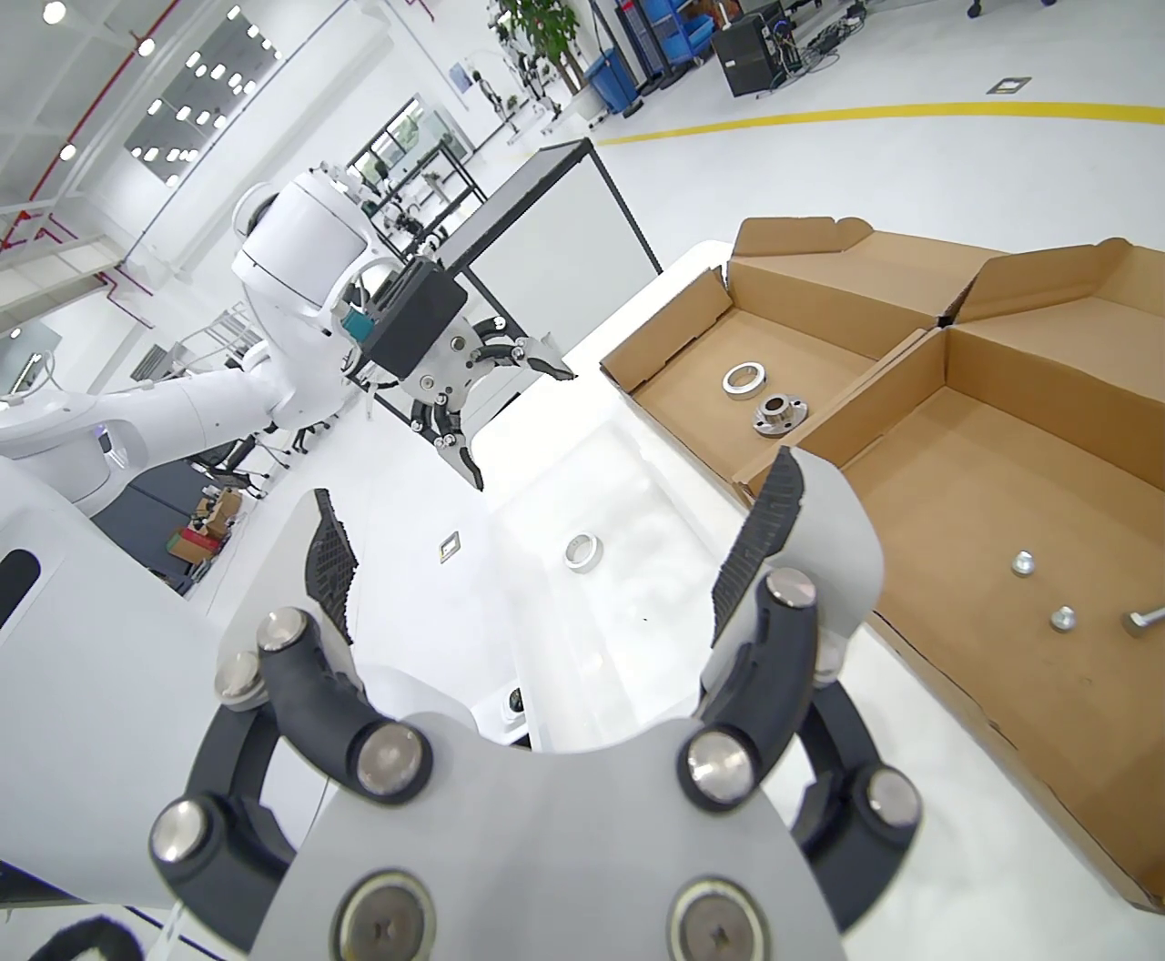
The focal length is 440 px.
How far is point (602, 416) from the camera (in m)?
0.667
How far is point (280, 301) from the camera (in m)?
0.342
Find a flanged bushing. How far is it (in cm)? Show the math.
Position in the image: (777, 413)
Edge pixels: (755, 431), (800, 399)
Apparent size = sqrt((800 - 755)^2 + (431 - 399)^2) = 55 px
True size: about 5.9 cm
Distance from the camera = focal length * true size / apparent size = 440 * 5.9 / 55 = 47.2 cm
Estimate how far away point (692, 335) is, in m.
0.627
